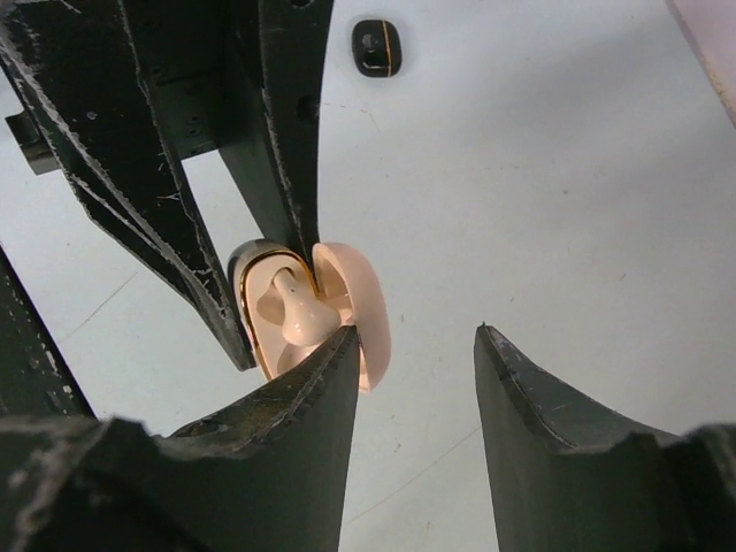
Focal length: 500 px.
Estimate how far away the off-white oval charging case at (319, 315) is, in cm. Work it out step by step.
Real size ≈ 4.5 cm
Endpoints: (240, 312), (387, 319)
Size in the image = √((387 − 240)² + (319 − 312)²) = 147 px
Depth = focal length × real size ÷ size in the image = 500 × 4.5 ÷ 147 = 15.3 cm
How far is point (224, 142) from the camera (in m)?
0.176
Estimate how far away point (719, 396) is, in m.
0.514
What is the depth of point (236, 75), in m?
0.141
